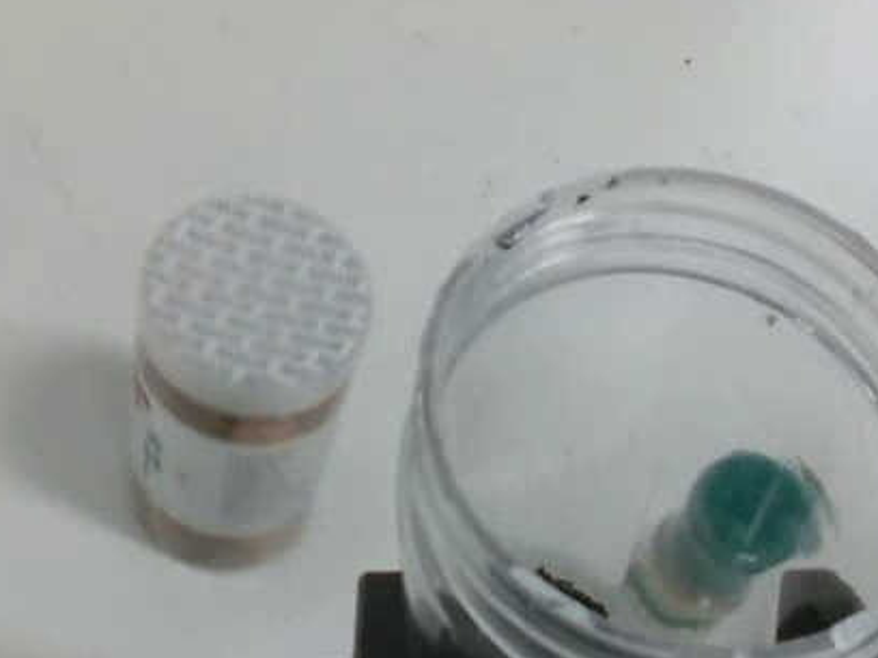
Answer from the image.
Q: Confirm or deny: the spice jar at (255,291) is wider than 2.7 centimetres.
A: yes
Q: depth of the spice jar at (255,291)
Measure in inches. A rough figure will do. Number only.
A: 14
